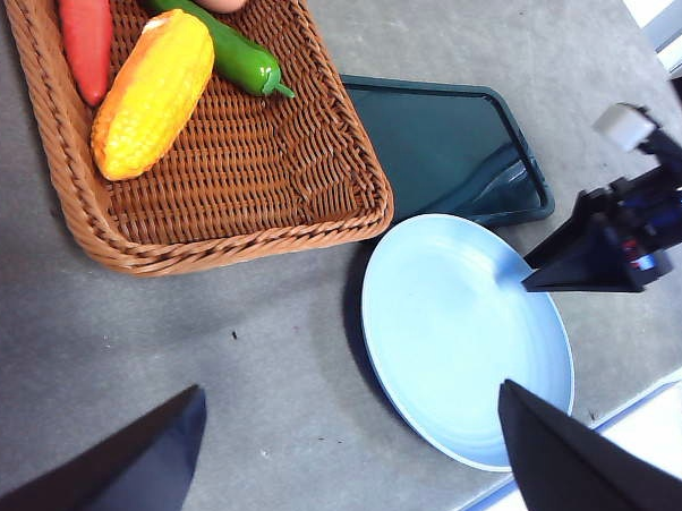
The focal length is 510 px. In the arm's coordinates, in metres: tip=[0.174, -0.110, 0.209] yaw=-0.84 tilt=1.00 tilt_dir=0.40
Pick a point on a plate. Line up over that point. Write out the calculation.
Plate: pixel (454, 325)
Where the gripper would land: (190, 508)
Gap right in the picture ≈ 0.185 m
Gap up in the picture ≈ 0.143 m
Picture right, in the arm's axes = (cos(yaw), sin(yaw)) = (cos(-0.84), sin(-0.84)) = (0.667, -0.745)
Picture up, in the arm's axes = (-sin(yaw), cos(yaw)) = (0.745, 0.667)
Move = gap right * picture right + gap up * picture up = 0.185 * (0.667, -0.745) + 0.143 * (0.745, 0.667) = (0.230, -0.042) m
New position = tip + move = (0.174, -0.110) + (0.230, -0.042) = (0.404, -0.152) m
Distance to move = sqrt(0.230^2 + (-0.042)^2) = 0.234 m
Lined up to begin with (within 0.02 m)? 0.234 >= 0.02, so no
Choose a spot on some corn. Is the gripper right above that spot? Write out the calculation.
Corn: pixel (160, 84)
Where the gripper would land: (190, 508)
Gap right in the picture ≈ -0.068 m
Gap up in the picture ≈ 0.214 m
Picture right, in the arm's axes = (cos(yaw), sin(yaw)) = (cos(-0.84), sin(-0.84)) = (0.667, -0.745)
Picture up, in the arm's axes = (-sin(yaw), cos(yaw)) = (0.745, 0.667)
Move = gap right * picture right + gap up * picture up = -0.068 * (0.667, -0.745) + 0.214 * (0.745, 0.667) = (0.114, 0.193) m
New position = tip + move = (0.174, -0.110) + (0.114, 0.193) = (0.288, 0.083) m
Distance to move = sqrt(0.114^2 + 0.193^2) = 0.224 m
Lined up (within 0.02 m)? 0.224 >= 0.02, so no
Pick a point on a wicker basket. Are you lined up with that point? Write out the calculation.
Wicker basket: pixel (263, 176)
Where the gripper would land: (190, 508)
Gap right in the picture ≈ 0.011 m
Gap up in the picture ≈ 0.216 m
Picture right, in the arm's axes = (cos(yaw), sin(yaw)) = (cos(-0.84), sin(-0.84)) = (0.667, -0.745)
Picture up, in the arm's axes = (-sin(yaw), cos(yaw)) = (0.745, 0.667)
Move = gap right * picture right + gap up * picture up = 0.011 * (0.667, -0.745) + 0.216 * (0.745, 0.667) = (0.168, 0.136) m
New position = tip + move = (0.174, -0.110) + (0.168, 0.136) = (0.342, 0.026) m
Distance to move = sqrt(0.168^2 + 0.136^2) = 0.216 m
Lined up (within 0.02 m)? 0.216 >= 0.02, so no
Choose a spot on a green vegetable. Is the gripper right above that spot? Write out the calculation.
Green vegetable: pixel (244, 61)
Where the gripper would land: (190, 508)
Gap right in the picture ≈ -0.021 m, ignoring height (the point only appears right of the landing spot because of the viewpoint)
Gap up in the picture ≈ 0.279 m
Picture right, in the arm's axes = (cos(yaw), sin(yaw)) = (cos(-0.84), sin(-0.84)) = (0.667, -0.745)
Picture up, in the arm's axes = (-sin(yaw), cos(yaw)) = (0.745, 0.667)
Move = gap right * picture right + gap up * picture up = -0.021 * (0.667, -0.745) + 0.279 * (0.745, 0.667) = (0.194, 0.202) m
New position = tip + move = (0.174, -0.110) + (0.194, 0.202) = (0.368, 0.092) m
Distance to move = sqrt(0.194^2 + 0.202^2) = 0.280 m
Lined up (within 0.02 m)? 0.280 >= 0.02, so no
